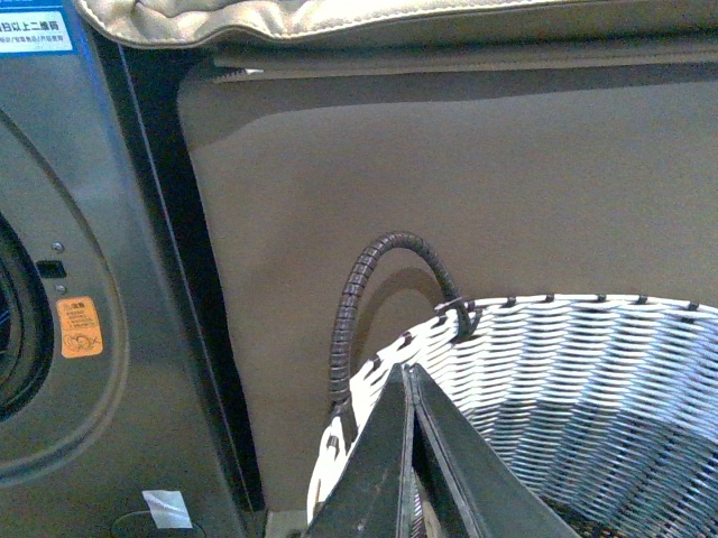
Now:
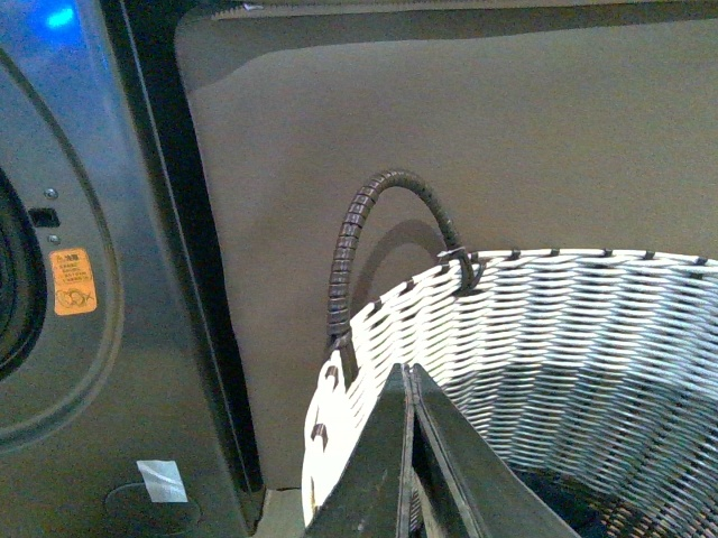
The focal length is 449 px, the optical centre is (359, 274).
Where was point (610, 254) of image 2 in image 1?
[604, 300]
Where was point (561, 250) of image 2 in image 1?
[556, 296]
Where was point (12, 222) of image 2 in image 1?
[21, 276]
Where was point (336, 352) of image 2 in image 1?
[336, 418]
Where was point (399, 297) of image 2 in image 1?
[398, 351]
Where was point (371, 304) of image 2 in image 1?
[371, 362]
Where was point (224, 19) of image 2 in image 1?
[226, 82]
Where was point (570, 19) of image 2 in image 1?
[564, 82]
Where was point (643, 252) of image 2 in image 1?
[636, 297]
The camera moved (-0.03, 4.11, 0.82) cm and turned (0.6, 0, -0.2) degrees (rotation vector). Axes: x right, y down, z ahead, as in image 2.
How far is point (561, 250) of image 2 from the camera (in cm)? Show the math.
In image 1: (556, 296)
Lens distortion: small
With the camera's turn undone = (556, 296) rotated by (-0.6, 0, 0.2) degrees = (556, 301)
Disparity in y = 301 - 250 = 51 px
Pixels from centre = 301 - 274 = 27 px
Depth = (focal length · move down - pixels from centre · move ahead) / disparity = (449 · 4.11 - 27 · 0.82) / 51 = (1845.39 - 22.14) / 51 = 1823.25 / 51 = 35.8 cm
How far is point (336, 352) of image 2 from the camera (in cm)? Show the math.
In image 1: (336, 418)
Lens distortion: small
With the camera's turn undone = (336, 418) rotated by (-0.6, 0, 0.2) degrees = (335, 423)
Disparity in y = 423 - 352 = 71 px
Pixels from centre = 423 - 274 = 149 px
Depth = (focal length · move down - pixels from centre · move ahead) / disparity = (449 · 4.11 - 149 · 0.82) / 71 = (1845.39 - 122.18) / 71 = 1723.21 / 71 = 24.3 cm
